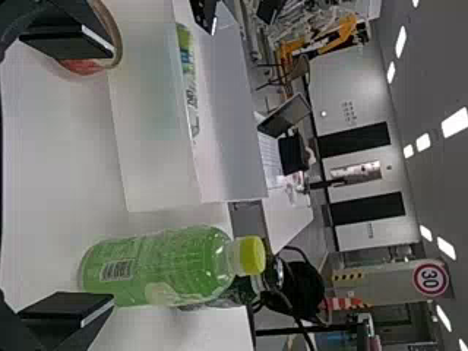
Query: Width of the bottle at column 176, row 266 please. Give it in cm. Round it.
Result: The bottle at column 176, row 266: about 6 cm.
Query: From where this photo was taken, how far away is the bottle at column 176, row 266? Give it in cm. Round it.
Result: About 24 cm.
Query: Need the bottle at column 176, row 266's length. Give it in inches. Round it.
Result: around 6 in
